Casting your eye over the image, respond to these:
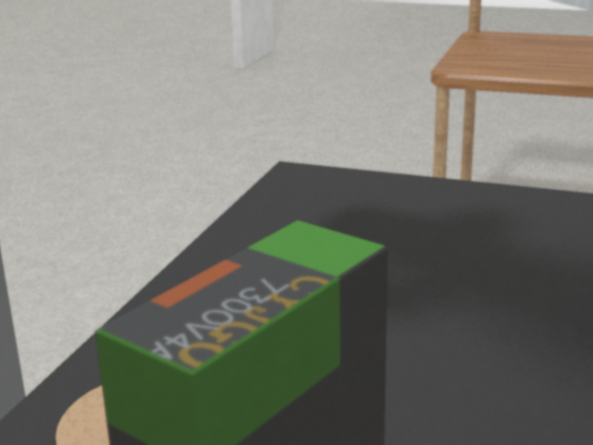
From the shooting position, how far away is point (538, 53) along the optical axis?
1977mm

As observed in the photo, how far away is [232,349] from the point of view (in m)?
0.244

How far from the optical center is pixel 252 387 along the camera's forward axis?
0.255 m

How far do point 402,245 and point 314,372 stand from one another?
1.382ft

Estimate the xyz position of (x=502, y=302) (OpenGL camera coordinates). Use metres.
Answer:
(0.136, -0.053, -0.609)

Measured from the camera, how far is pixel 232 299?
26.7 centimetres

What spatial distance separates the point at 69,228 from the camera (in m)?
2.324

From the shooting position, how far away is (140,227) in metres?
2.319

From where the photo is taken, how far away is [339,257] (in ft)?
0.954

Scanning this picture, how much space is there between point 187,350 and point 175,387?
10mm

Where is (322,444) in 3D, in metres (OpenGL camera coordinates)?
(0.008, -0.071, -0.294)

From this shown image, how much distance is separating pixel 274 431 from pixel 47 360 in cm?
157.5

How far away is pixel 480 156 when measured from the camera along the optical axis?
2736 mm

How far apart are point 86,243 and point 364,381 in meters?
2.006

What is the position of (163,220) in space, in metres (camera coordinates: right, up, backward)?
(-0.340, 0.006, -2.358)

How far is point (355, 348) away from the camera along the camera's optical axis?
296 mm
